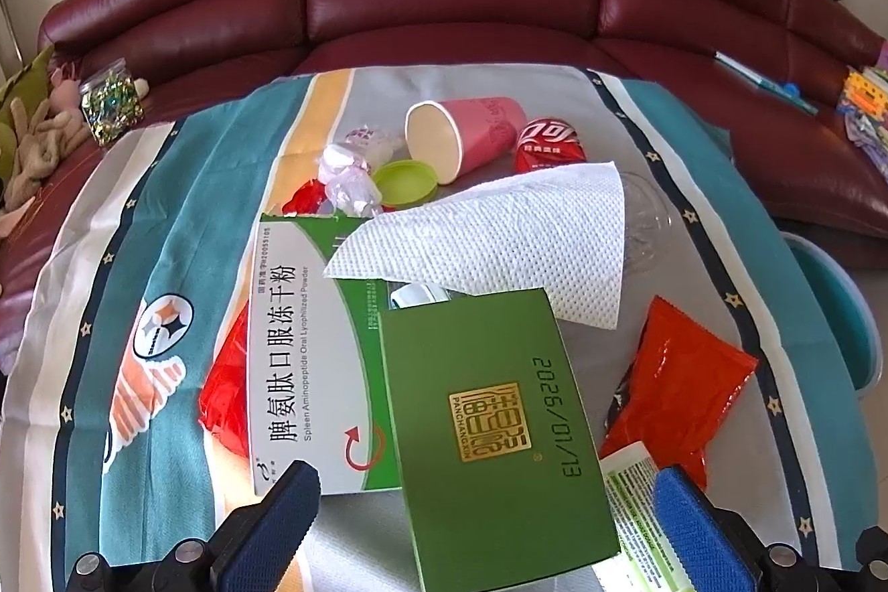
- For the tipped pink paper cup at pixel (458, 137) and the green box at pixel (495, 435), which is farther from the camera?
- The tipped pink paper cup.
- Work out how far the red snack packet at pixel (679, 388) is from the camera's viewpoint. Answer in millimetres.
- 224 mm.
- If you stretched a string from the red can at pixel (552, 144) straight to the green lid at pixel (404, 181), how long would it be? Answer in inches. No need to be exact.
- 5 in.
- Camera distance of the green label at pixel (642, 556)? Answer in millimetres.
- 151 mm.
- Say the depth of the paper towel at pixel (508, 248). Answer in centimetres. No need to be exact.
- 18 cm.
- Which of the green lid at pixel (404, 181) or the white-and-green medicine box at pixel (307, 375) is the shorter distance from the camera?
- The white-and-green medicine box.
